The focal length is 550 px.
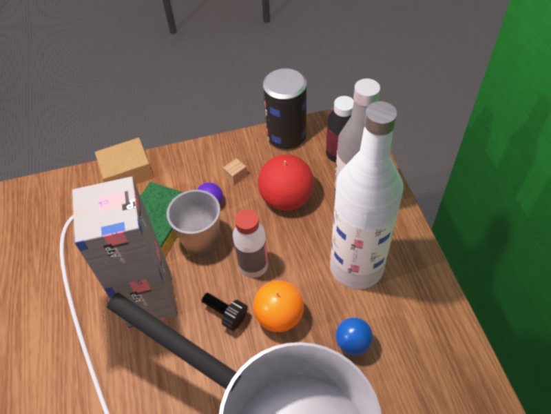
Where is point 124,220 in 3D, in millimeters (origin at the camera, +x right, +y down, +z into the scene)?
(-159, 14, 580)

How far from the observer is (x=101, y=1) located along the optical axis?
2374mm

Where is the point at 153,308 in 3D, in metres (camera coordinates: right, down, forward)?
(-0.158, 0.131, 0.716)

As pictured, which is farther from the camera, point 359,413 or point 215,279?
point 215,279

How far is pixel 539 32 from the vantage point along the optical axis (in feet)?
2.757

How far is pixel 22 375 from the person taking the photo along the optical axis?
28.03 inches

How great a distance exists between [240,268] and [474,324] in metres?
0.321

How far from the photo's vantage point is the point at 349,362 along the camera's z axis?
1.992 ft

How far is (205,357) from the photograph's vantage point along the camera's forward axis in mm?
610

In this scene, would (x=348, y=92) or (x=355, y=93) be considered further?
(x=348, y=92)

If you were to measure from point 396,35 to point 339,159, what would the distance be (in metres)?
1.581

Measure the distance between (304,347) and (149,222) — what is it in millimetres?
239

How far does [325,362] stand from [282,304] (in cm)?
9.0

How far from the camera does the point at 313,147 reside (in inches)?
36.11

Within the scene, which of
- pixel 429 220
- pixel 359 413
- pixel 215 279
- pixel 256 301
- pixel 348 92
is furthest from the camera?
pixel 348 92

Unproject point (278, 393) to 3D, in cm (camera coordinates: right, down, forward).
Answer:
(0.4, 22.9, 68.1)

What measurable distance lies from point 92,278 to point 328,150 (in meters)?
0.408

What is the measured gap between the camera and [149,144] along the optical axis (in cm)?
187.9

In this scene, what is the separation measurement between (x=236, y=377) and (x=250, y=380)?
0.047 meters

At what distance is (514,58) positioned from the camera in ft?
3.013

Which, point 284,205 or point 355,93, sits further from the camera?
point 284,205

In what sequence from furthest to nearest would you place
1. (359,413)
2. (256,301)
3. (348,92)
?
(348,92) > (256,301) > (359,413)

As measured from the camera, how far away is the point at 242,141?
3.054 ft
